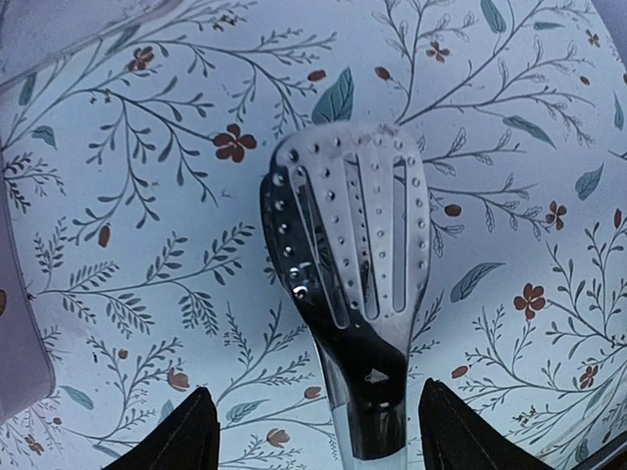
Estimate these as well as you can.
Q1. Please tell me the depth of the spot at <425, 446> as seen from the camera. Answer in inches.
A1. approximately 3.3 inches

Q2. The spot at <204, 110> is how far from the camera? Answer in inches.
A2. approximately 5.6 inches

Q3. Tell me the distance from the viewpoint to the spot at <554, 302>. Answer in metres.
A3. approximately 0.141 metres

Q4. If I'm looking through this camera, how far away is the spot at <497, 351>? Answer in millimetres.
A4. approximately 141 millimetres

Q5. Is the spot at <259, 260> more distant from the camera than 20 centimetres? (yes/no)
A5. no

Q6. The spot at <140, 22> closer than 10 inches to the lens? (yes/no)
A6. yes

